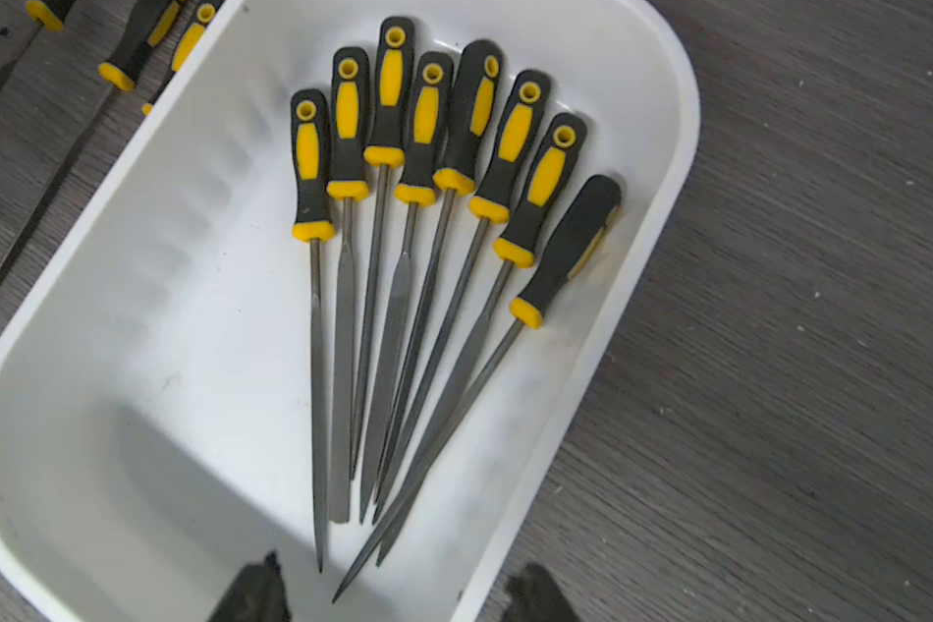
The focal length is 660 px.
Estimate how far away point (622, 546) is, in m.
0.236
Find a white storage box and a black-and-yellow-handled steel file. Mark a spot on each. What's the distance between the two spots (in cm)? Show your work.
White storage box: pixel (135, 461), depth ≈ 25.3 cm
Black-and-yellow-handled steel file: pixel (592, 210), depth ≈ 24.7 cm
Difference across the image ≈ 19.5 cm
Depth difference = 25.3 - 24.7 = 0.6 cm
Distance = √(difference across the image² + depth difference²) = √(19.5² + 0.6²) = 19.5 cm
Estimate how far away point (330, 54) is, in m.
0.284
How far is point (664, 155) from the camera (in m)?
0.220
